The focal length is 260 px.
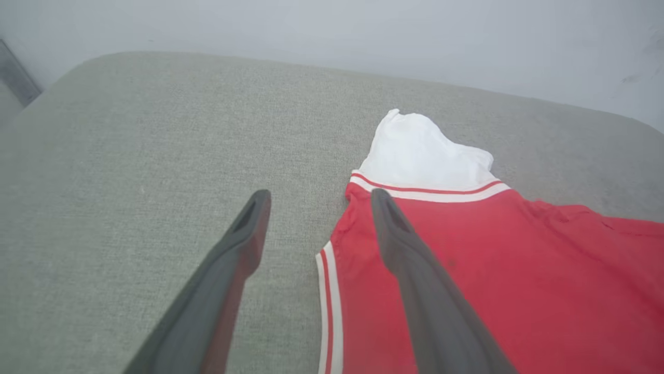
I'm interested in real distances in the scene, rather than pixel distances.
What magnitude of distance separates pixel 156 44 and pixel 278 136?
45.9 cm

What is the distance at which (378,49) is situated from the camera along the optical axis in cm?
53.1

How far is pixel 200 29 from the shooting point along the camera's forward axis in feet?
1.641

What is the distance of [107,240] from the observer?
0.626 ft

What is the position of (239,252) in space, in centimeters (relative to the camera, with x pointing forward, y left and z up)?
(7.4, 2.6, -2.2)

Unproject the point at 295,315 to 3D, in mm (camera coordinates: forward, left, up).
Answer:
(179, 25, -98)

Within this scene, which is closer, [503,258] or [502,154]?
[503,258]

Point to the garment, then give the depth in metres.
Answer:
(519, 270), 0.215 metres

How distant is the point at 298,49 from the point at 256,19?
9.5cm

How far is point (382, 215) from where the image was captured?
0.298ft

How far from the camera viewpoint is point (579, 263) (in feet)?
0.742

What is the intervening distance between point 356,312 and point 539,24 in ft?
2.142

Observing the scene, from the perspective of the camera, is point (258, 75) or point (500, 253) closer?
point (500, 253)

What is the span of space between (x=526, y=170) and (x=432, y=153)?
0.400ft

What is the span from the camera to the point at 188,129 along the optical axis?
0.889 ft

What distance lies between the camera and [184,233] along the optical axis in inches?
7.92

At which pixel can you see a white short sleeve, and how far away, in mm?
[420,155], 280 mm

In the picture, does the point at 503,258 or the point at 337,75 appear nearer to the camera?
the point at 503,258

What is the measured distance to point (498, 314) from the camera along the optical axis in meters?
0.195
